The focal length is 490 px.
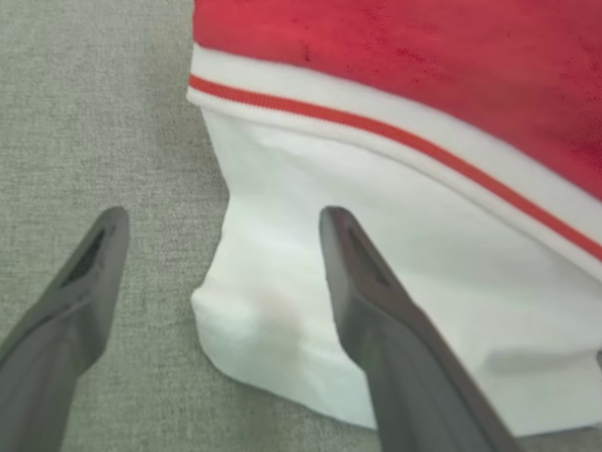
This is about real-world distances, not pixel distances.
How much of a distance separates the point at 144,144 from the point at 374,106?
79 mm

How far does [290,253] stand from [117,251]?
0.060 metres

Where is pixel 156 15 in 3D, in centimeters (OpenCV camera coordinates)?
(-7.0, -10.3, 21.8)

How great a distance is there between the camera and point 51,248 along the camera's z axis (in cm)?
12.9

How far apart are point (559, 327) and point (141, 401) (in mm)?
114

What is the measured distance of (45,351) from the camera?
2.68 inches

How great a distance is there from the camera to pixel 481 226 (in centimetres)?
13.9

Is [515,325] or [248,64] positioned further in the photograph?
[515,325]

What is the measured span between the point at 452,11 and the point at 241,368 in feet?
0.337

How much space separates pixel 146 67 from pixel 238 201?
8.3 cm

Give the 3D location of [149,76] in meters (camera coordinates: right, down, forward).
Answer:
(-0.061, -0.061, 0.185)

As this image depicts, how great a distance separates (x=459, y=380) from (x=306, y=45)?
3.41 inches

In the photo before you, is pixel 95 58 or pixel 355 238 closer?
pixel 355 238

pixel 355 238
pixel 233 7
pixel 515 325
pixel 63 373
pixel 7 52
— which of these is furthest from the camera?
pixel 7 52

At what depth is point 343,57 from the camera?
125 millimetres

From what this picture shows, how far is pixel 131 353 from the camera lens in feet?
0.397

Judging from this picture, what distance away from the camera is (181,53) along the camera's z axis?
200 millimetres

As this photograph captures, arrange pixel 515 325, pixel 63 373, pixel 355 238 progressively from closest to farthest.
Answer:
pixel 63 373
pixel 355 238
pixel 515 325

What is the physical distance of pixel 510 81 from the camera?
12.8cm

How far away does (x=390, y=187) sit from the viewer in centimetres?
13.6

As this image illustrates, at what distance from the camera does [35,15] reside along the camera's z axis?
0.196 meters

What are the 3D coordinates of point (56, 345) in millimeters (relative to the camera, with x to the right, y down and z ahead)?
(-37, 18, 70)
